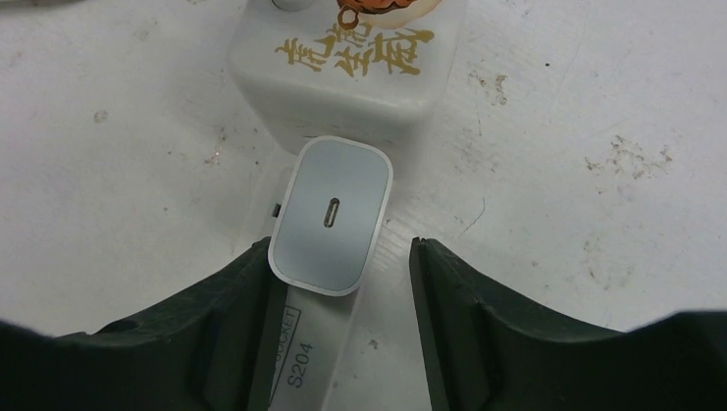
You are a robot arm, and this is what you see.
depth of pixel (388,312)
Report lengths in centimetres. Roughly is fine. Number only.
18

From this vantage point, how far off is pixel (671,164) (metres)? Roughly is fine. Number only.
0.19

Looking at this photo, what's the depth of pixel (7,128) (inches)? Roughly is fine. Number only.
8

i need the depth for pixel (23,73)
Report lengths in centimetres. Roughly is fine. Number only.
21

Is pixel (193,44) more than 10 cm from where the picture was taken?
Yes.

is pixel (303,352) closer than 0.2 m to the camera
Yes.

